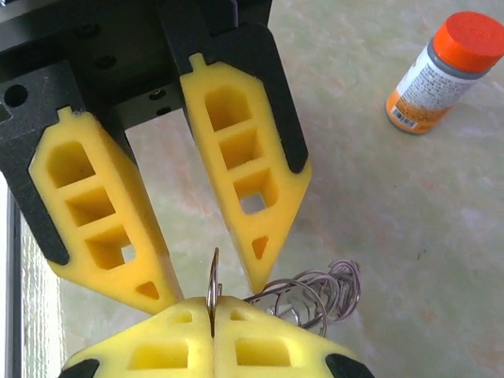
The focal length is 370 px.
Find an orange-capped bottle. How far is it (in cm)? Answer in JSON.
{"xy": [467, 46], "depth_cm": 28.0}
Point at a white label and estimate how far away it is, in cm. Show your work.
Location: (427, 87)
Edge pixels: (408, 69), (458, 100)
Size in pixels = √((458 - 408)² + (100 - 69)²) = 59 px
Actual size ≈ 5.0 cm
Distance from the camera = focal length · actual size / size in pixels = 370 · 5.0 / 59 = 31.4 cm
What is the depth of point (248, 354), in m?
0.072
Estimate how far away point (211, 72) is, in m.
0.094
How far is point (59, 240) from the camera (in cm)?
9.4
